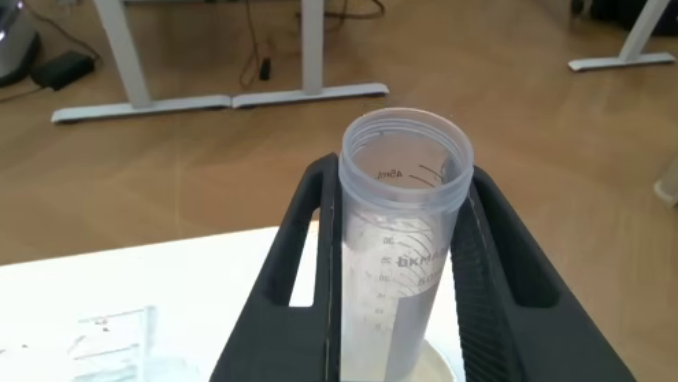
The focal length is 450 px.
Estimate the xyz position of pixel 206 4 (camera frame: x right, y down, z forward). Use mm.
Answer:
(-653, -921, 2223)

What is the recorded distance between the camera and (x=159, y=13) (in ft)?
7.032

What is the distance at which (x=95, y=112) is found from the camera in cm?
155.4

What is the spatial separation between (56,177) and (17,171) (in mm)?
125

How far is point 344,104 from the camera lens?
1.675 m

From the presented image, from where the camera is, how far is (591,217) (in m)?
1.332

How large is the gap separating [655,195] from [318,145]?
1.130 m

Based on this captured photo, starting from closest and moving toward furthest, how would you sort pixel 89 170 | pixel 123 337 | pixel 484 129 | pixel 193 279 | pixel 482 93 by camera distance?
pixel 123 337, pixel 193 279, pixel 89 170, pixel 484 129, pixel 482 93

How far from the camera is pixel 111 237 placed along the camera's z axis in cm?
122.0

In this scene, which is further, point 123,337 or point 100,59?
point 100,59

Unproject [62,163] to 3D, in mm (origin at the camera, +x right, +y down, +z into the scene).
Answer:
(-857, -85, 1413)

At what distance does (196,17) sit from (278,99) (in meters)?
0.812

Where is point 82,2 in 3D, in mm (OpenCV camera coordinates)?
(-1231, -911, 2186)

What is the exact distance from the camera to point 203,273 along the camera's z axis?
0.323 m

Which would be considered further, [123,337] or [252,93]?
[252,93]

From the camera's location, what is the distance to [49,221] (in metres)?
1.252

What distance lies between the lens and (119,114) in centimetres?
156.5

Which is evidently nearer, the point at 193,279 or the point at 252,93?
the point at 193,279

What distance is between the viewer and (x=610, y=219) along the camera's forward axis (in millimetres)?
1326

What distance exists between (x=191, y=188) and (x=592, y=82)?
1691 mm

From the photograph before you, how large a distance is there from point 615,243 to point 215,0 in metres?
2.073

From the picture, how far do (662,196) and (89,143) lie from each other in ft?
6.190

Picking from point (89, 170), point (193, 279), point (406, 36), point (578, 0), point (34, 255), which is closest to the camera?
point (193, 279)
